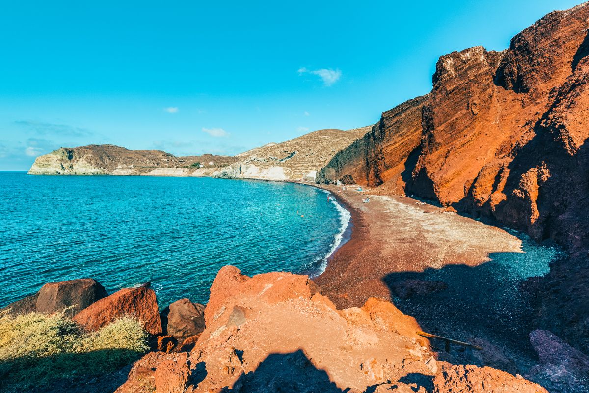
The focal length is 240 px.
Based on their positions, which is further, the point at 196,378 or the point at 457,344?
the point at 457,344

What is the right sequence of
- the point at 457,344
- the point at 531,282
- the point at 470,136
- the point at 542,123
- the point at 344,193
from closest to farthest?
the point at 457,344, the point at 531,282, the point at 542,123, the point at 470,136, the point at 344,193

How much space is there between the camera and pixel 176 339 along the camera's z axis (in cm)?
1325

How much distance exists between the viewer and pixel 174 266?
22812mm

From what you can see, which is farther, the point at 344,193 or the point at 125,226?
the point at 344,193

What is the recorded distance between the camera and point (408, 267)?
757 inches

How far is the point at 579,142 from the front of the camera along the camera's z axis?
17.3 metres

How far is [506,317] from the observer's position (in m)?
12.0

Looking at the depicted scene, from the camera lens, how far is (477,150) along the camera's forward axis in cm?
3356

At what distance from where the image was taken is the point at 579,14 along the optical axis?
1045 inches

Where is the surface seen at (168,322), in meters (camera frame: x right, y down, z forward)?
(-7.38, 7.33, 13.84)

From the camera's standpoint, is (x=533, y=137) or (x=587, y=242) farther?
(x=533, y=137)

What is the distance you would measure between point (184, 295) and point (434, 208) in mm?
35635

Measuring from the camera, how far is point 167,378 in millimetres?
6762

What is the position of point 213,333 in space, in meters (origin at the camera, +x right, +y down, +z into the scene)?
(-3.51, 5.90, 10.23)

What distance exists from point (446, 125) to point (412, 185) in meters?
13.2

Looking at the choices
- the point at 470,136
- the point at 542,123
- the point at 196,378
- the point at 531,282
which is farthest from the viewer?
the point at 470,136

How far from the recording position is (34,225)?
36031mm

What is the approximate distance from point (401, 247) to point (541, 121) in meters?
20.8

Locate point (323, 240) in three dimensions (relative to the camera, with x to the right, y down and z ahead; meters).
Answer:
(3.73, 5.67, 30.27)

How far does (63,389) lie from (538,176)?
3176 cm

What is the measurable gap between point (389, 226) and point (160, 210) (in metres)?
45.4

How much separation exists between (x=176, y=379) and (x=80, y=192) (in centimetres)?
9725
